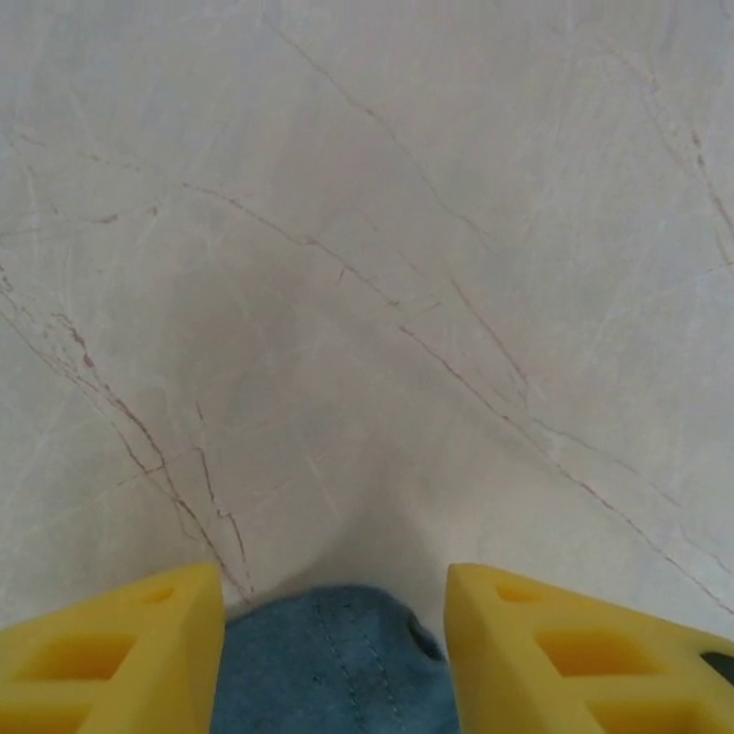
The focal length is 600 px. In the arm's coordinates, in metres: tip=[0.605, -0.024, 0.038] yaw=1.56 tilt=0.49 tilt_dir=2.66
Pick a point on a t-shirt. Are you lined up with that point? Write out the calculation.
T-shirt: pixel (331, 665)
Where the gripper would land: (320, 574)
Error right in the picture ≈ 0.000 m
Error up in the picture ≈ -0.014 m
Picture right, in the arm's axes = (cos(yaw), sin(yaw)) = (cos(1.56), sin(1.56)) = (0.011, 1.000)
Picture up, in the arm's axes = (-sin(yaw), cos(yaw)) = (-1.000, 0.011)
Move = error right · picture right + error up · picture up = 0.000 · (0.011, 1.000) + (-0.014) · (-1.000, 0.011) = (0.014, 0.000) m
Goal = tip + move = (0.605, -0.024) + (0.014, 0.000) = (0.619, -0.024) m
Length of the move = √(0.014² + 0.000²) = 0.014 m
Lined up (within 0.02 m)? 0.014 < 0.02, so yes
